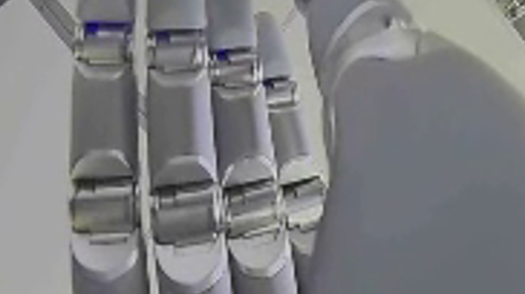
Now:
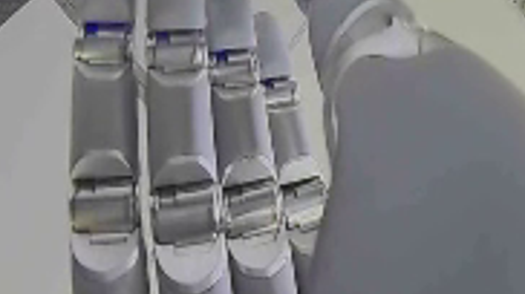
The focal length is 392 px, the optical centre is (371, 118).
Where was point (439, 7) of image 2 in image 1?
[426, 6]
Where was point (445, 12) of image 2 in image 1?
[425, 12]
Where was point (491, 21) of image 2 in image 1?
[472, 21]
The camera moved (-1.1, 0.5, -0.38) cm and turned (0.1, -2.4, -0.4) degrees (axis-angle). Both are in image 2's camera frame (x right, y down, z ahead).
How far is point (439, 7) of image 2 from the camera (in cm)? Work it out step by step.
In image 1: (426, 6)
Lens distortion: too large to triangulate
Depth by eye ≈ 132.4 cm
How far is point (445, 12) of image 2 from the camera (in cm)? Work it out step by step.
In image 1: (425, 12)
Lens distortion: too large to triangulate
Depth by eye ≈ 133.4 cm
